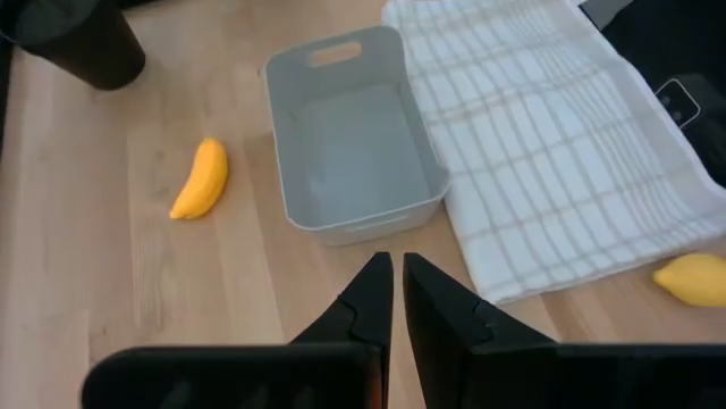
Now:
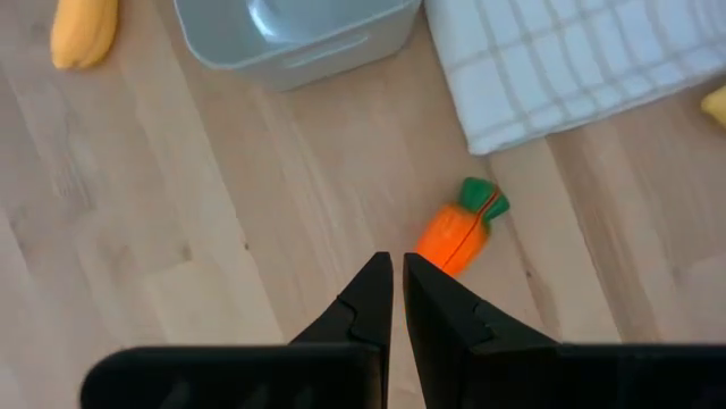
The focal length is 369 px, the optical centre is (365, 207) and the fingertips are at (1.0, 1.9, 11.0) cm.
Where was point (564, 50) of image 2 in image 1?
[545, 233]
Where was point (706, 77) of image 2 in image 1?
[651, 259]
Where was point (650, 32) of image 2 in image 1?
[605, 226]
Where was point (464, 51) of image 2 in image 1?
[473, 228]
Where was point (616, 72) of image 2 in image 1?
[586, 250]
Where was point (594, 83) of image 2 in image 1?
[571, 257]
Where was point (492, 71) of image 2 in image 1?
[494, 243]
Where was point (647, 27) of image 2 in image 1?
[602, 222]
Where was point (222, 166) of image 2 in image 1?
[279, 298]
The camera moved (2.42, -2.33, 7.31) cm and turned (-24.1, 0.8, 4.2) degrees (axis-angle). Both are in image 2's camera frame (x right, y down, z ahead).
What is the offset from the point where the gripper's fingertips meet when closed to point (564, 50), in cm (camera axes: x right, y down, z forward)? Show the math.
Same point in image 1: (545, 233)
Lens distortion: small
Without the rotation = (545, 233) rotated by (24.1, -0.8, -4.2) degrees = (546, 58)
Disparity in x = 546 - 564 = -18 px
Pixels from centre = 546 - 365 = 181 px
Depth = (focal length × move right - pixels from centre × move ahead) / disparity = (369 × 2.42 - 181 × 7.31) / (-18) = (892.98 - 1323.11) / (-18) = -430.13 / (-18) = 23.9 cm
Right of the camera ≈ 13.0 cm
Down from the camera ≈ -10.3 cm
Offset = (right, down, depth) - fingertips = (13.0, -10.3, 23.9) - (1.0, 1.9, 11.0) = (12.0, -12.2, 12.9) cm
Would the fingertips close on that exact spot? no
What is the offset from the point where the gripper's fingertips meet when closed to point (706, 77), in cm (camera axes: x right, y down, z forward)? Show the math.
Same point in image 1: (651, 259)
Lens distortion: small
Without the rotation = (651, 259) rotated by (24.1, -0.8, -4.2) degrees = (652, 79)
Disparity in x = 652 - 706 = -54 px
Pixels from centre = 652 - 365 = 287 px
Depth = (focal length × move right - pixels from centre × move ahead) / disparity = (369 × 2.42 - 287 × 7.31) / (-54) = (892.98 - 2097.97) / (-54) = -1204.99 / (-54) = 22.3 cm
Right of the camera ≈ 20.8 cm
Down from the camera ≈ -8.0 cm
Offset = (right, down, depth) - fingertips = (20.8, -8.0, 22.3) - (1.0, 1.9, 11.0) = (19.8, -9.9, 11.3) cm
Would the fingertips close on that exact spot? no
